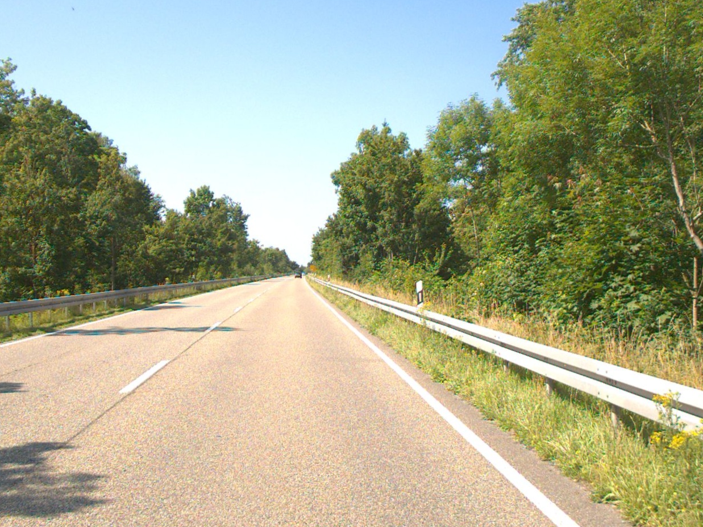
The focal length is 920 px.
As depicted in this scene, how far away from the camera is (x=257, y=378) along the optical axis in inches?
522

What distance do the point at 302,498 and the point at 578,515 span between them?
185 centimetres

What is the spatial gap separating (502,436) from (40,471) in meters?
4.22

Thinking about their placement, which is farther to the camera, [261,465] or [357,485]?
[261,465]

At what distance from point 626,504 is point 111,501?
11.3ft

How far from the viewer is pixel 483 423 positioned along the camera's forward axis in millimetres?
9496

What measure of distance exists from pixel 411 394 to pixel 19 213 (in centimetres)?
3718

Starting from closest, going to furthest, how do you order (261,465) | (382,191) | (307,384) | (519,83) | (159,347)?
(261,465)
(307,384)
(159,347)
(519,83)
(382,191)

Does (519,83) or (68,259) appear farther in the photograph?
(68,259)

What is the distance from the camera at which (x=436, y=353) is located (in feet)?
49.0

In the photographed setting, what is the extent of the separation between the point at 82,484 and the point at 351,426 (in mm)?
3308

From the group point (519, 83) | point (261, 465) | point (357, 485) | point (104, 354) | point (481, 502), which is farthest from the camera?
point (519, 83)

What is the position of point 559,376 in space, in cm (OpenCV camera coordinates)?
(207, 108, 925)

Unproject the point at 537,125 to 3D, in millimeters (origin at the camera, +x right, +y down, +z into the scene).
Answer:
(4053, -2873, 20217)

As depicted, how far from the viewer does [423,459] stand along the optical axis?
302 inches

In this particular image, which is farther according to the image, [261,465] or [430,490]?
[261,465]

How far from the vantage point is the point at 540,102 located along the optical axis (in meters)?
18.1

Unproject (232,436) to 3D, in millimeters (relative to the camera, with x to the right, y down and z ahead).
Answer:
(-1125, 1553, 8588)

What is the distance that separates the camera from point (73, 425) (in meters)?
9.12

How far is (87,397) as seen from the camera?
11.0 m

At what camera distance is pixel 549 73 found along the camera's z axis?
56.8 feet

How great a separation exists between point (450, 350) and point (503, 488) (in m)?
7.24

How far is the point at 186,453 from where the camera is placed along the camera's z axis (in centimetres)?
782
